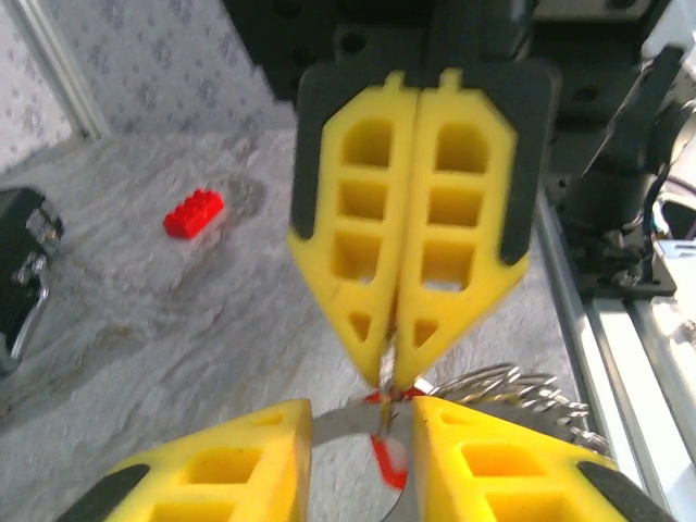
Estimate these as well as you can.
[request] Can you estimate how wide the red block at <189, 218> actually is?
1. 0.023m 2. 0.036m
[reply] 2
